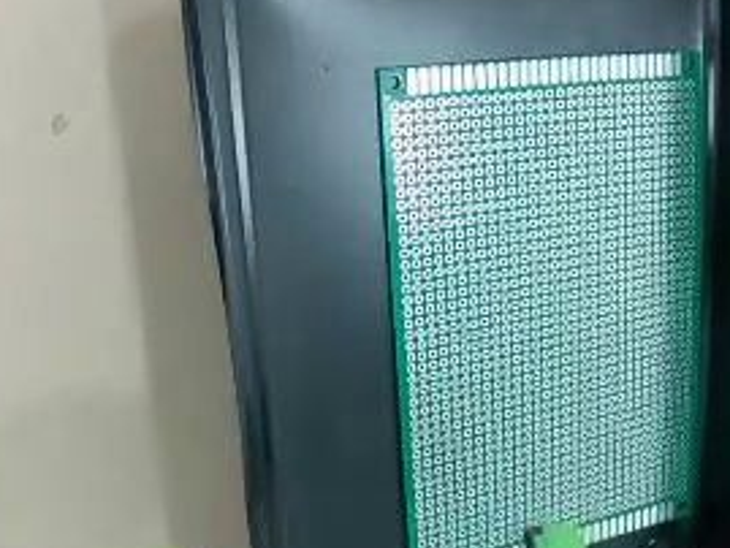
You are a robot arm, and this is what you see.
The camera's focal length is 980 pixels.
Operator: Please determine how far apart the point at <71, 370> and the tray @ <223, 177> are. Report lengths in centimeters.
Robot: 5.9 cm
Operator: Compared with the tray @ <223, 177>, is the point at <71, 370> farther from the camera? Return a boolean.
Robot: true
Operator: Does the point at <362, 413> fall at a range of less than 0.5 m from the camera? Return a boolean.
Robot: true
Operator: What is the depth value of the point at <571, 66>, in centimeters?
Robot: 19.8 cm
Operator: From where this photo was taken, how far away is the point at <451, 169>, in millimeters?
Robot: 195 mm
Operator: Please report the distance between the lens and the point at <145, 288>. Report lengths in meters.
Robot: 0.183 m
